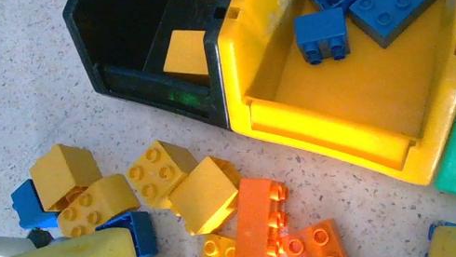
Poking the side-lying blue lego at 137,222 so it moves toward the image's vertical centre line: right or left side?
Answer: left
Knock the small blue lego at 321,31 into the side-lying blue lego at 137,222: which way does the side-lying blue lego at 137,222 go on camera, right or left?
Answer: left
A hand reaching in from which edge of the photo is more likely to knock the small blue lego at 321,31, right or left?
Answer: right
